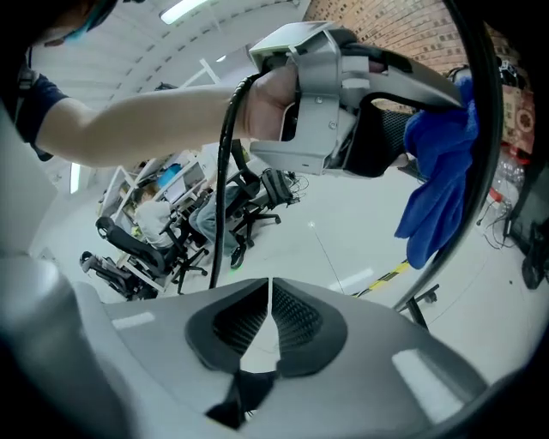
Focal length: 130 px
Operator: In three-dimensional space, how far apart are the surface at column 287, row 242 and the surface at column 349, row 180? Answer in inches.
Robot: Best guess: 38.2 in.
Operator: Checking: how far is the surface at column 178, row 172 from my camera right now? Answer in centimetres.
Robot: Somewhere near 159.6 cm.
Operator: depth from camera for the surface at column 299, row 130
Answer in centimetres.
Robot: Somewhere near 11.3 cm.
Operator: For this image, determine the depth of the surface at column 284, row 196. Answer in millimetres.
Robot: It's 1550 mm away.
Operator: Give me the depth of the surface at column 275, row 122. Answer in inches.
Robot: I'd say 4.9 in.
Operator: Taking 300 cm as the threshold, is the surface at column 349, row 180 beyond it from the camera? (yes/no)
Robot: no
